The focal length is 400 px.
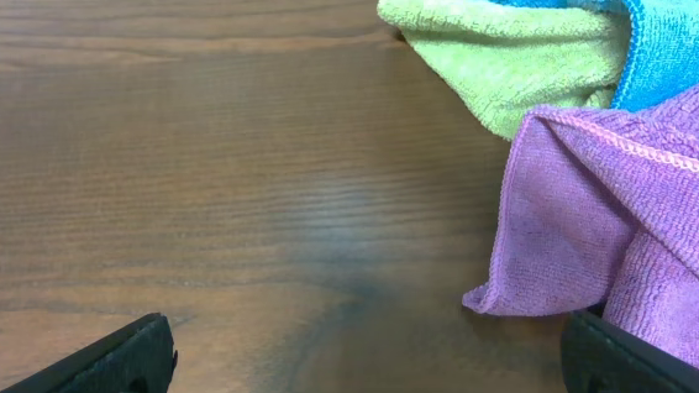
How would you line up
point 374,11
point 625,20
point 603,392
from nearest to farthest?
point 603,392, point 625,20, point 374,11

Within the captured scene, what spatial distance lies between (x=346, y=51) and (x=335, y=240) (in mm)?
147

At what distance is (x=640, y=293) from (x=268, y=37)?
0.894 feet

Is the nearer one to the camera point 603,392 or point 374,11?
point 603,392

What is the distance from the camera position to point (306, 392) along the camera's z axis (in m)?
0.17

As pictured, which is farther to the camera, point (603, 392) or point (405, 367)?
point (405, 367)

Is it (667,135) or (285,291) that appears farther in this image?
(285,291)

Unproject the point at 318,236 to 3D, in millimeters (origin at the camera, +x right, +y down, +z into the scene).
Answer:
(-16, 21, 212)

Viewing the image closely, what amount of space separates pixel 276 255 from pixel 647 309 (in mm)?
167

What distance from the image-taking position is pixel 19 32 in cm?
30.1

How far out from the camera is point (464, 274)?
19.9cm

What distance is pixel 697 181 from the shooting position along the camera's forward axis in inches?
5.57

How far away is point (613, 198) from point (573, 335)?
11.1 cm

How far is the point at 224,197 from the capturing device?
225mm

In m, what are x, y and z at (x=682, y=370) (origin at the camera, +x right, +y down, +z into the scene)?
(0.055, 0.029, 0.064)

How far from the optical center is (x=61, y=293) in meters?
0.20

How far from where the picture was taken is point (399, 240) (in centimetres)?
21.0

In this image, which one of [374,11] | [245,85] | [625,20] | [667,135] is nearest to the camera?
[667,135]

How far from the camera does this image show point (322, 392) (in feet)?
0.57

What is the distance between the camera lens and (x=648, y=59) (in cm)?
16.8

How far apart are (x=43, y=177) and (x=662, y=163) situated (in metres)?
0.31

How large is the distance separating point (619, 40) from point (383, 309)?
17.2cm

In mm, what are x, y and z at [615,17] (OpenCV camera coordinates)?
(125, -84, 182)
